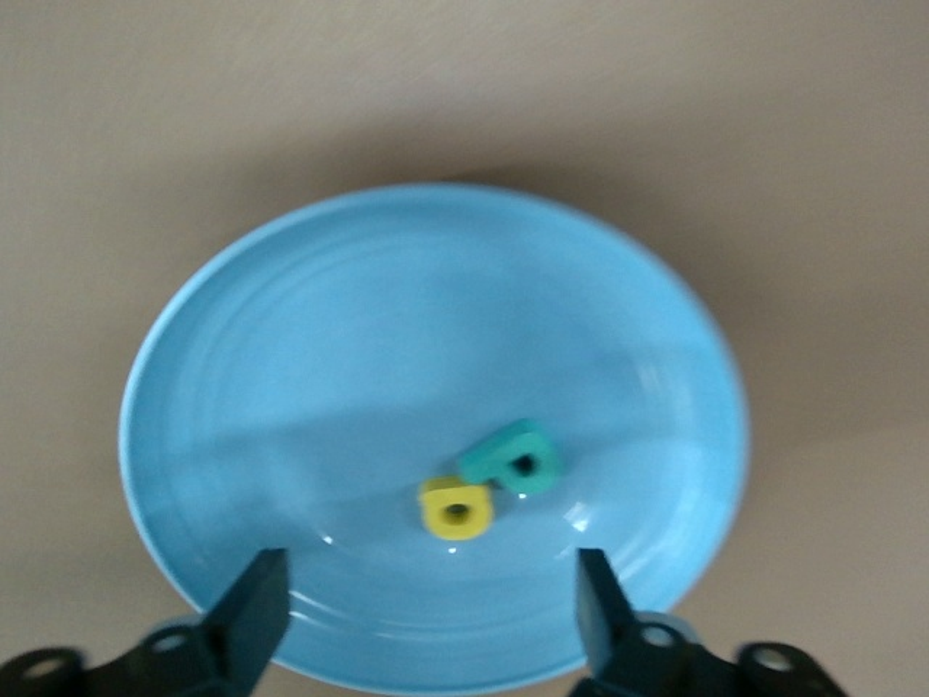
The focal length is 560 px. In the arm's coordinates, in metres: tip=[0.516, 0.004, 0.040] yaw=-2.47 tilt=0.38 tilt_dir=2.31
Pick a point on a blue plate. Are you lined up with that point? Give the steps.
Blue plate: at (365, 321)
Going straight down, the gripper lands at: (436, 489)
Error right in the image ≈ -0.020 m
Error up in the image ≈ 0.060 m
Image right, in the arm's axes = (cos(yaw), sin(yaw)) = (cos(-2.47), sin(-2.47)) = (-0.783, -0.622)
Image up, in the arm's axes = (-sin(yaw), cos(yaw)) = (0.622, -0.783)
Move = error right × image right + error up × image up = -0.020 × (-0.783, -0.622) + 0.060 × (0.622, -0.783) = (0.053, -0.035) m
Goal = tip + move = (0.516, 0.004) + (0.053, -0.035) = (0.569, -0.031) m
Length of the move = √(0.053² + (-0.035)²) = 0.064 m
Lined up (within 0.02 m)? 0.064 ≥ 0.02, so no
